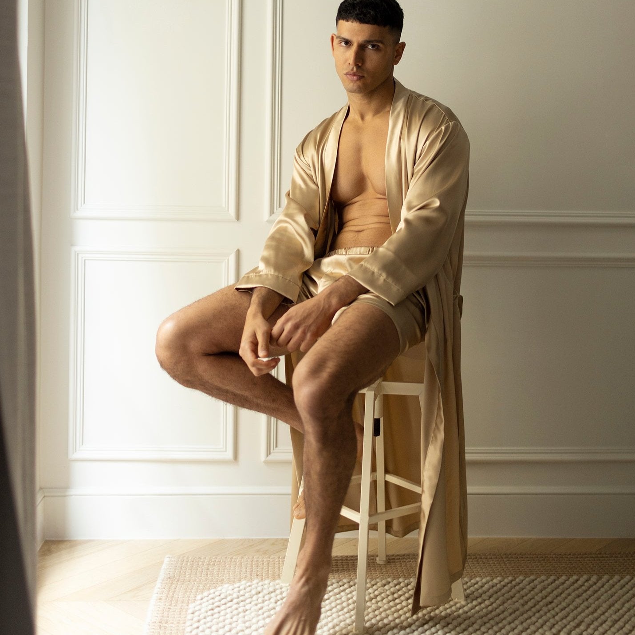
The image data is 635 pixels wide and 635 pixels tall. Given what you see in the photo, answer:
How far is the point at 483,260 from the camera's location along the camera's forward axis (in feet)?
7.49

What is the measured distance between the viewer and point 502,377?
7.58 ft

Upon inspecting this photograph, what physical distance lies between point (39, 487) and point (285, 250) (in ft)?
3.87

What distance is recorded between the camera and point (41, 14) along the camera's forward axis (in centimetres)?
217

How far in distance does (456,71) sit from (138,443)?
5.32ft

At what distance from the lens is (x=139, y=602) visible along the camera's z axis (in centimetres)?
172

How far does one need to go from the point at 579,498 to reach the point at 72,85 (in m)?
2.16

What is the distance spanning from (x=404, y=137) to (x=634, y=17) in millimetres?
1126

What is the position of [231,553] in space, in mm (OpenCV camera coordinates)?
(-263, 725, 2099)

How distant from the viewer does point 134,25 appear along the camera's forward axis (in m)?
2.21

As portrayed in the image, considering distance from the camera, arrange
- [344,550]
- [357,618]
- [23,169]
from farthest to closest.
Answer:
[344,550] → [357,618] → [23,169]

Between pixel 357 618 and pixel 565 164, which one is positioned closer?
pixel 357 618

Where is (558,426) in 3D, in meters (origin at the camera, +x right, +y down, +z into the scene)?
(0.82, 0.37, 2.33)

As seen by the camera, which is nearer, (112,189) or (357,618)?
(357,618)

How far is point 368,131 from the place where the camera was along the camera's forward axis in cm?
187

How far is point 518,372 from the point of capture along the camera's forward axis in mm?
2312

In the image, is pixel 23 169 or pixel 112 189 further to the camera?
pixel 112 189

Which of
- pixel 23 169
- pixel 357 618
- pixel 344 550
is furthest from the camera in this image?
pixel 344 550

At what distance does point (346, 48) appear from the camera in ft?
5.83

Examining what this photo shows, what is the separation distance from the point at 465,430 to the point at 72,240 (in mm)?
1443

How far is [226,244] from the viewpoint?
2.26 metres

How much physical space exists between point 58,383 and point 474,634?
147 centimetres

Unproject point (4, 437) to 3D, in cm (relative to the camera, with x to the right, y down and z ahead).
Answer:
(-31, 12, 68)
